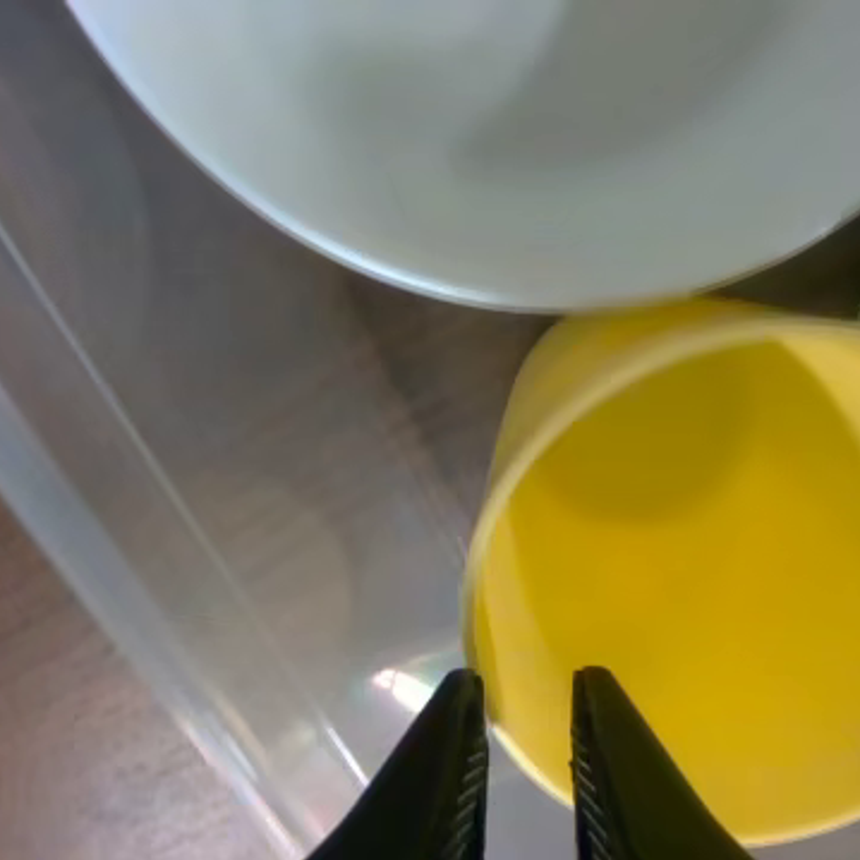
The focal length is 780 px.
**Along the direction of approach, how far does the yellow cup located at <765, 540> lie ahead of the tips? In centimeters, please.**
Approximately 5.8 centimeters.

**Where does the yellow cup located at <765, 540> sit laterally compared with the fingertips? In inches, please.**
Right by 1.8 inches.

